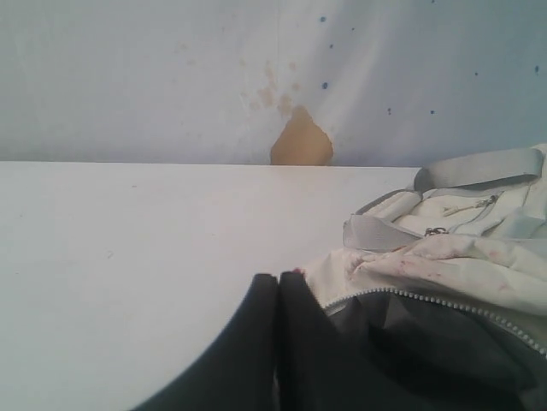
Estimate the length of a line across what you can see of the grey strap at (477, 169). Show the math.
Actual span ≈ 4.5 cm
Edges: (475, 154), (481, 188)
Apparent span = √((481 - 475)² + (188 - 154)²) = 35 px
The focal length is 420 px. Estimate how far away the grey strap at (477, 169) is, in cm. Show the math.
Depth = focal length × actual span / apparent span = 420 × 4.5 / 35 = 54.0 cm
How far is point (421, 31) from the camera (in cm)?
69.2
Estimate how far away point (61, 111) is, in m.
0.792
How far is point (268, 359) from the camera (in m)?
0.077
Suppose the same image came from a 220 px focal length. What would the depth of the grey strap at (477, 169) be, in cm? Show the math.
Depth = focal length × actual span / apparent span = 220 × 4.5 / 35 = 28.3 cm
